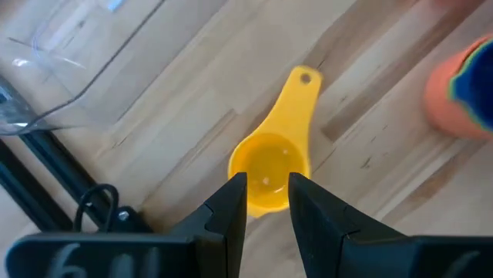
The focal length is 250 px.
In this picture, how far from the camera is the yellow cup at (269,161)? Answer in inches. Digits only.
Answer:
9.9
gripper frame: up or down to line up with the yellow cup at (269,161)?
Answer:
down
